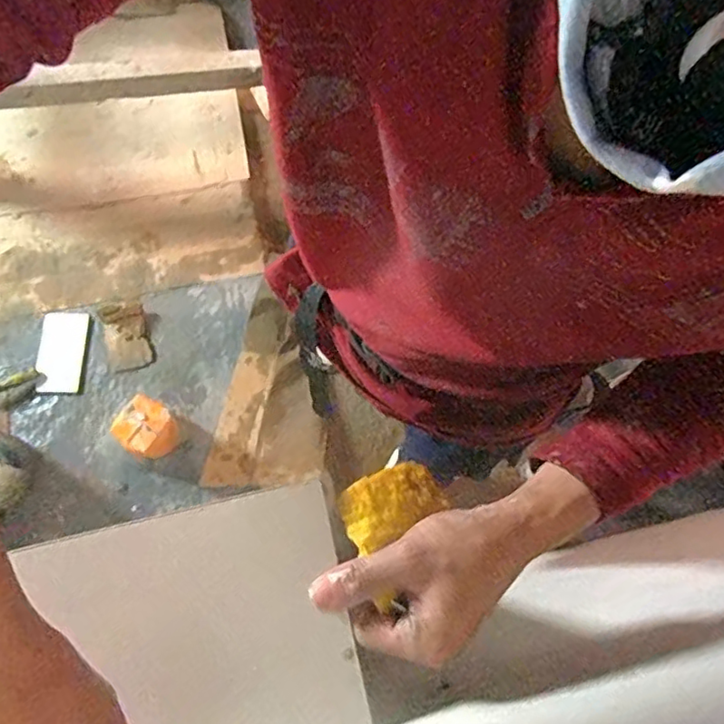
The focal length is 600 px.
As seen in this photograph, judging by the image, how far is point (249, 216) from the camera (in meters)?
1.51

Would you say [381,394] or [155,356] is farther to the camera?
[155,356]

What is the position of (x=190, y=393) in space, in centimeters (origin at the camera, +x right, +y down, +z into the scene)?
(-38.5, 7.0, 134.4)

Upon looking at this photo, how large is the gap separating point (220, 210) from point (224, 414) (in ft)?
1.75

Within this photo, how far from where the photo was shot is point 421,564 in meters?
0.33

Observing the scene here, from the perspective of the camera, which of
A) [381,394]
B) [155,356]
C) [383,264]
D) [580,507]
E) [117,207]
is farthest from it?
[117,207]

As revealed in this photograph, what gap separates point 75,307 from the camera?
1.43 meters

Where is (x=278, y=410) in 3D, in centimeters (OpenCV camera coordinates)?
(-18.7, 10.9, 135.0)

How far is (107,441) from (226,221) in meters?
0.60

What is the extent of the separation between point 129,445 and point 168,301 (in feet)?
1.32

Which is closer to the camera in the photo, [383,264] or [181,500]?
[383,264]

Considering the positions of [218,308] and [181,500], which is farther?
[218,308]

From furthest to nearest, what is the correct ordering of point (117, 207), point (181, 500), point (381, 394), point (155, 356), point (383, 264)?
point (117, 207) → point (155, 356) → point (181, 500) → point (381, 394) → point (383, 264)

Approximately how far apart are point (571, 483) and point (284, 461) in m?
1.01

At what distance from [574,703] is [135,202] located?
150.6 centimetres

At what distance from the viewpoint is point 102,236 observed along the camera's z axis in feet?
4.87

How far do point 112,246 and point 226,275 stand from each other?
29.6 centimetres

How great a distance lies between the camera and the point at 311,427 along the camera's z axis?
134.3 centimetres

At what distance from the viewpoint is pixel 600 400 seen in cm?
39.1

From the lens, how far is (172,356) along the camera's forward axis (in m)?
1.36

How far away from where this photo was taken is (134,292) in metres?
1.43

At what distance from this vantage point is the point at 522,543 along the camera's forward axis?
0.34 m

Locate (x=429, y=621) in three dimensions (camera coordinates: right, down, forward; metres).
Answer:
(0.037, 0.142, 0.328)
